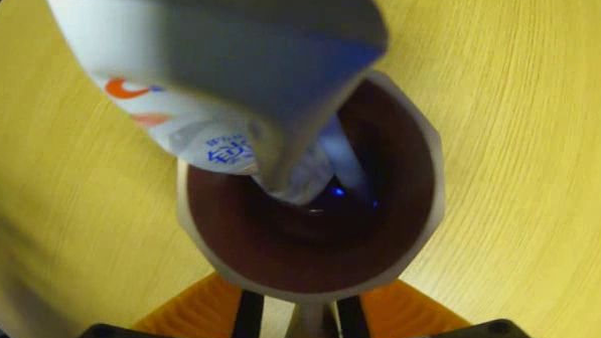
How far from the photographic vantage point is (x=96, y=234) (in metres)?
0.204

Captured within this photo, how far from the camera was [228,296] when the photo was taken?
111 mm

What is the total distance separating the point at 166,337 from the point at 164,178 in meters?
0.145

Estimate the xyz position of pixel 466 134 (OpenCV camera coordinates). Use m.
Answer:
(0.106, -0.021, 0.185)

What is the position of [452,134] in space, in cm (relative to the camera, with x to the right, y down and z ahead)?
(9.6, -2.2, 18.6)

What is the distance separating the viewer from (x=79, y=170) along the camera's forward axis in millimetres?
206

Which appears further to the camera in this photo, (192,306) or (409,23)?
(409,23)

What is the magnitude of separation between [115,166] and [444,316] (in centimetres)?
21.9

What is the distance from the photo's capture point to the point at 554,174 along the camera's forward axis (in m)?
0.177

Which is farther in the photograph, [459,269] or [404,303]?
[459,269]

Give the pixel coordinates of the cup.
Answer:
(313, 222)

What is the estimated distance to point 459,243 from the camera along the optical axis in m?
0.181

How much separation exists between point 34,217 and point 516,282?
1.240 ft

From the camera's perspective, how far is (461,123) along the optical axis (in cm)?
18.6

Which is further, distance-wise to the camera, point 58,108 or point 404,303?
point 58,108

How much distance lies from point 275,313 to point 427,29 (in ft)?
0.768

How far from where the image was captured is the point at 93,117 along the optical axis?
205mm

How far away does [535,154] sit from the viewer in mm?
180
